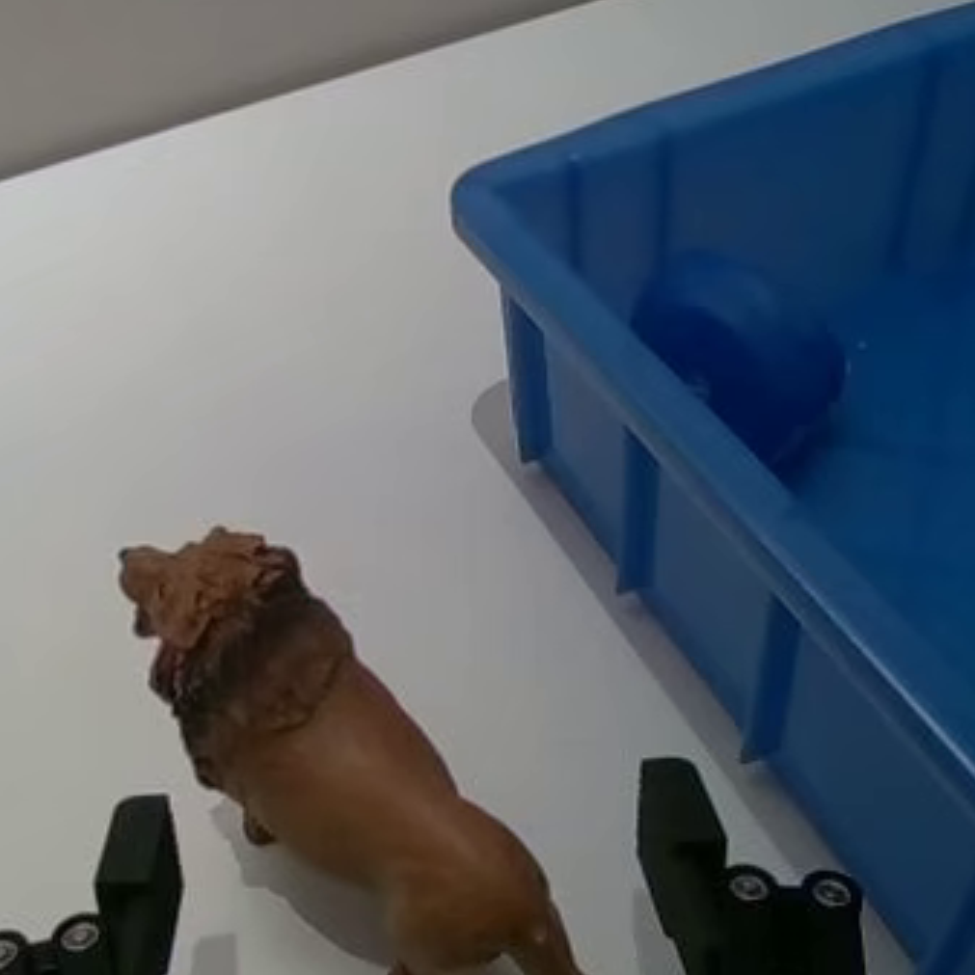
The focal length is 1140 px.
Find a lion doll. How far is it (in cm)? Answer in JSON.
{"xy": [339, 768], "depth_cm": 16.0}
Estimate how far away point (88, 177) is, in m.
0.404
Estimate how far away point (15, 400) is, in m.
0.321
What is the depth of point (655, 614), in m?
0.238
